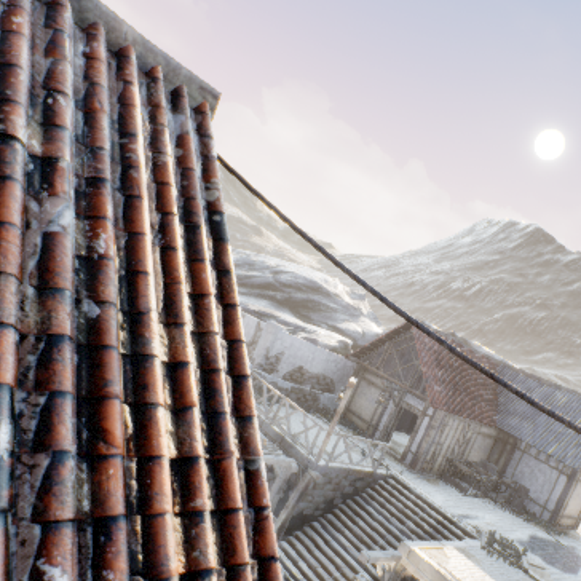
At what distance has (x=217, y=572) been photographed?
205 cm

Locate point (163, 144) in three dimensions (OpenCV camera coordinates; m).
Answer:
(-0.68, -0.80, 3.11)

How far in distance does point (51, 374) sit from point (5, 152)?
0.94 metres

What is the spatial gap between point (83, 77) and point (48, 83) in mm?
282

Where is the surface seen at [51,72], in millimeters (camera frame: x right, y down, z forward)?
(-1092, -1008, 2747)

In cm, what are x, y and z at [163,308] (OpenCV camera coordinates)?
(-58, 10, 255)

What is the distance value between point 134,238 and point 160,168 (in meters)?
0.59

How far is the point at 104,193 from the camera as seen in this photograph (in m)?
2.56

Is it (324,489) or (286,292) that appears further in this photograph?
(286,292)

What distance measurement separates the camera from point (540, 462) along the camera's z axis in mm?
21464

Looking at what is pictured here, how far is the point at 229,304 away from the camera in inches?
113

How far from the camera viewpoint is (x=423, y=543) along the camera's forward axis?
13.4m

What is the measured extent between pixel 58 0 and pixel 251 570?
300cm

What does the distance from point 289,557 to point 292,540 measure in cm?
67

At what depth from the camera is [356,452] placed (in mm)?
20111

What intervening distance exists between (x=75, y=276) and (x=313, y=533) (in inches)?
669

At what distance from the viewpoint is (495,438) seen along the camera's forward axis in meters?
23.4

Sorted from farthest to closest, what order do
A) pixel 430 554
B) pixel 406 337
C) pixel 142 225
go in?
pixel 406 337 → pixel 430 554 → pixel 142 225

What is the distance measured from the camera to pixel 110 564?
1744mm

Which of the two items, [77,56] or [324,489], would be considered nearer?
[77,56]

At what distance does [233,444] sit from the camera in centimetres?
240

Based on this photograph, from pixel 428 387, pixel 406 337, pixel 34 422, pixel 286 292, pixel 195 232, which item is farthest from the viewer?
pixel 286 292

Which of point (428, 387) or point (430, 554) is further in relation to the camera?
point (428, 387)
